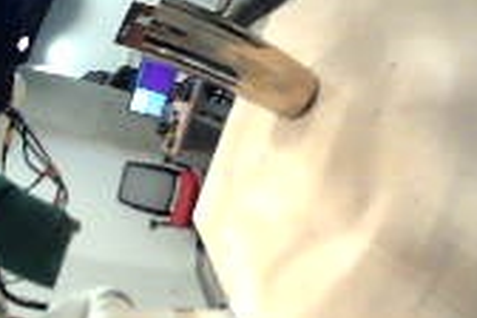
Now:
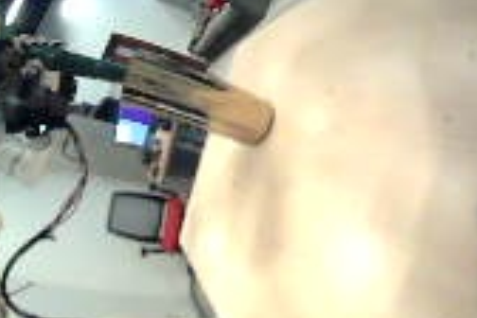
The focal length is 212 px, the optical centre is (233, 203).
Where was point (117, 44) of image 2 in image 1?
[138, 12]
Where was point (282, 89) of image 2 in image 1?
[326, 59]
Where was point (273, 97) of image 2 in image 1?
[317, 67]
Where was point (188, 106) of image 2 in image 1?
[220, 64]
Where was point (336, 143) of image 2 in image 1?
[397, 125]
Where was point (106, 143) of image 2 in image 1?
[121, 112]
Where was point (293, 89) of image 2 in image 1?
[342, 59]
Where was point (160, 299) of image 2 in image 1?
[165, 272]
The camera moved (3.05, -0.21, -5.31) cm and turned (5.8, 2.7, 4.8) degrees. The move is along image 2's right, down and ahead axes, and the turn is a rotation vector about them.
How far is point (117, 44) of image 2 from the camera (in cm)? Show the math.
Same point in image 1: (138, 12)
Lens distortion: too large to triangulate
Depth ≈ 303.5 cm
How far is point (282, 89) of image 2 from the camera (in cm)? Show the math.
Same point in image 1: (326, 59)
Lens distortion: too large to triangulate
Depth ≈ 39.2 cm
